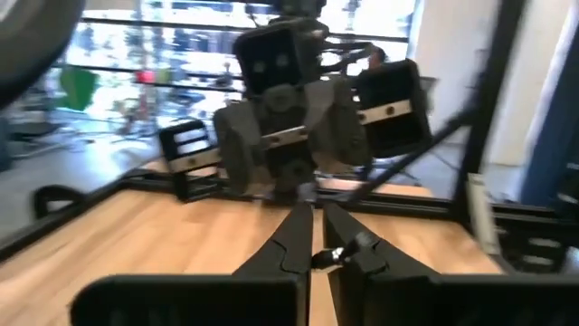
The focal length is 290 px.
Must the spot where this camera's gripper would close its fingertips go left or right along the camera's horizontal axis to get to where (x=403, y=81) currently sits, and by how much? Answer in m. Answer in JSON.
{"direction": "right", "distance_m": 0.064}

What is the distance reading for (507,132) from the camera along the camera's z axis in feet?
11.208

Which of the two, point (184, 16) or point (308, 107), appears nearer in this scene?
point (308, 107)

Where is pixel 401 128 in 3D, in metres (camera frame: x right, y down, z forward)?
(0.075, -0.026, 0.200)

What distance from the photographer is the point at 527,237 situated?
23.18 inches

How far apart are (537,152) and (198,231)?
3.094m

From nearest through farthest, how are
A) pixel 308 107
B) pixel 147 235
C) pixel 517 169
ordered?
pixel 308 107 < pixel 147 235 < pixel 517 169

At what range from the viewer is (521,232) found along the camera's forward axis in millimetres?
589

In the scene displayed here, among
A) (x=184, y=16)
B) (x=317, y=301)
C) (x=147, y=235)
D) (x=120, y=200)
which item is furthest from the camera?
(x=184, y=16)

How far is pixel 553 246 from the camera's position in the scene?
586mm

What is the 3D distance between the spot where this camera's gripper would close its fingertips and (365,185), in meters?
0.522

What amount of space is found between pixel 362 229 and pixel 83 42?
5.149 metres

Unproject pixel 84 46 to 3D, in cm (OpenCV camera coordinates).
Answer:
(-285.3, -164.3, 400.2)

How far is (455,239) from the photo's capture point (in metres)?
0.535

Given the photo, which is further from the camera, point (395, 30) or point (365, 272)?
point (395, 30)

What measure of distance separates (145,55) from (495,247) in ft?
14.744

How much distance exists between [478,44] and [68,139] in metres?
5.025

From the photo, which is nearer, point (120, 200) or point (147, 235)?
point (147, 235)

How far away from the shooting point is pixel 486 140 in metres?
0.547

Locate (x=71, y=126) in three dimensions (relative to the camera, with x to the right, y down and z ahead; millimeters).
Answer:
(-2830, -507, 3727)

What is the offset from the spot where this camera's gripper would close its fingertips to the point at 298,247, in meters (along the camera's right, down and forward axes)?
(-0.009, 0.001, -0.039)

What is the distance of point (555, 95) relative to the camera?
2.386 meters

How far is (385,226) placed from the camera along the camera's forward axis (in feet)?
1.833

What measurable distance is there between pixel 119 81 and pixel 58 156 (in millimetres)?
1385

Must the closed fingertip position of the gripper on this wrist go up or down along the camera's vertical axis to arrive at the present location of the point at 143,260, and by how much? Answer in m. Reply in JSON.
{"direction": "down", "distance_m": 0.118}

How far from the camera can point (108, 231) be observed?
1.596 ft

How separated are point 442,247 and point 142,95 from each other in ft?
14.179
